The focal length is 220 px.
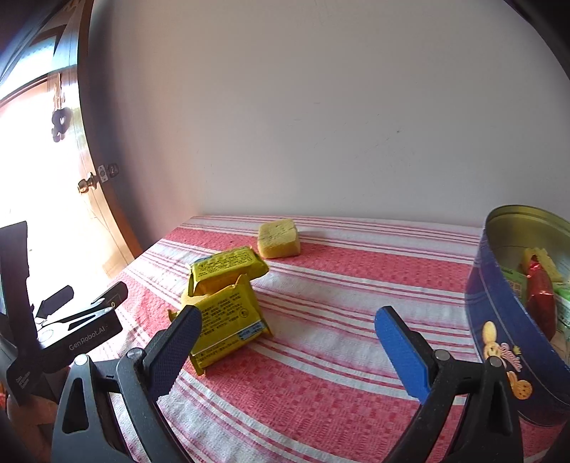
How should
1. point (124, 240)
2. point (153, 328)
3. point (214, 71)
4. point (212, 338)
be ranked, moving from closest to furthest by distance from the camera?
point (212, 338)
point (153, 328)
point (214, 71)
point (124, 240)

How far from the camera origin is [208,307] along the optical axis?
16.9 cm

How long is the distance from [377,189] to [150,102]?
21.58 inches

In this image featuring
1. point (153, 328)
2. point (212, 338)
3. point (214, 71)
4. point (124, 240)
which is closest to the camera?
point (212, 338)

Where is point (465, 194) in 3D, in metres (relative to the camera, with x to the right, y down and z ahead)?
(0.254, -0.070, 0.240)

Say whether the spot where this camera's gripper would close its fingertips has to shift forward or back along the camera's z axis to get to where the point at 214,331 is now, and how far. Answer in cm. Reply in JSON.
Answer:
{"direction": "forward", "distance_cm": 3.3}

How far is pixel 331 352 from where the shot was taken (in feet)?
0.517

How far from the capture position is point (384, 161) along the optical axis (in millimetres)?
277

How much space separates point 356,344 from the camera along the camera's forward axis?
0.518 ft

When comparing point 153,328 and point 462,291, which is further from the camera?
point 153,328

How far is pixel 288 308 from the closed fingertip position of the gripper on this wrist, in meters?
0.083

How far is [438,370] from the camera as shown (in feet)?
0.176

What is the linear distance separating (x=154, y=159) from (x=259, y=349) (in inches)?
21.70

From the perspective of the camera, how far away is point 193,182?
46.6 centimetres

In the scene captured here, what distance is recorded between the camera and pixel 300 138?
1.028 feet

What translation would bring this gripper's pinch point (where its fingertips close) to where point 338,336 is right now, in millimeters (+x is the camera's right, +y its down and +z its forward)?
(40, 41, 39)

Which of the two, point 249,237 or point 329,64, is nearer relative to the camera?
point 329,64

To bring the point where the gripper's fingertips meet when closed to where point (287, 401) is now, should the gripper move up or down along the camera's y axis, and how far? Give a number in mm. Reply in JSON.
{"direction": "down", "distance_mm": 75}

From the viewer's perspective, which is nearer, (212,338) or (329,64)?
(212,338)

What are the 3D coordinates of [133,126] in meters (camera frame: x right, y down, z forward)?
(-0.440, -0.331, 0.452)

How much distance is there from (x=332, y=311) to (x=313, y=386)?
2.95 inches

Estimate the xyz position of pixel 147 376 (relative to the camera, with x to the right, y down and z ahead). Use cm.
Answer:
(-4.9, 4.6, 5.5)

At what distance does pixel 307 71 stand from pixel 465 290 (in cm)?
33.8

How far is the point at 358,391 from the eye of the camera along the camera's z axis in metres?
0.123

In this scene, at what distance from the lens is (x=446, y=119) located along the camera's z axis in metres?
0.202

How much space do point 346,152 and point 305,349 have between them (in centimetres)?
26.2

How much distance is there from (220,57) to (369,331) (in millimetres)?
454
